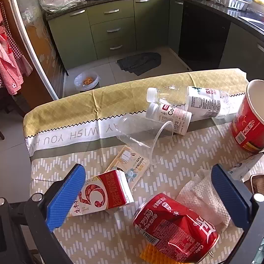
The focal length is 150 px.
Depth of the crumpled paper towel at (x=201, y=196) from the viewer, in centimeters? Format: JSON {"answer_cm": 20.5}
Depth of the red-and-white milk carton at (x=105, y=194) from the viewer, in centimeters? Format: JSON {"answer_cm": 20.0}
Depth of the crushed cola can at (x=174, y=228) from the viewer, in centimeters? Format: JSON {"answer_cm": 15.9}
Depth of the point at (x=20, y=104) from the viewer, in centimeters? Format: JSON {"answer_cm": 123.1}
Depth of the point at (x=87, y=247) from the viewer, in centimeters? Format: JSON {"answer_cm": 19.9}
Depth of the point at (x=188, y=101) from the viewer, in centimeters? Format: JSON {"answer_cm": 27.4}
